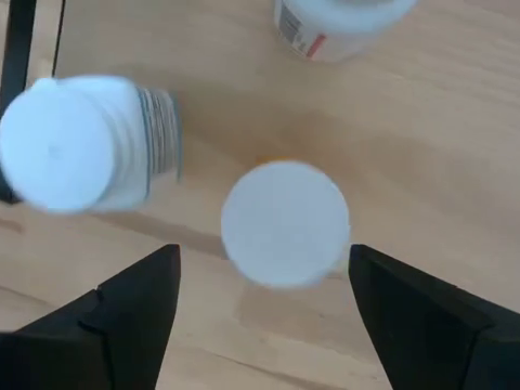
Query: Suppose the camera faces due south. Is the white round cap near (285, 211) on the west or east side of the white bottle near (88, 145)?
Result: West.
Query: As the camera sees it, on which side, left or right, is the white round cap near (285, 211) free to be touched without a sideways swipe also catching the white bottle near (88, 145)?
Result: Right.
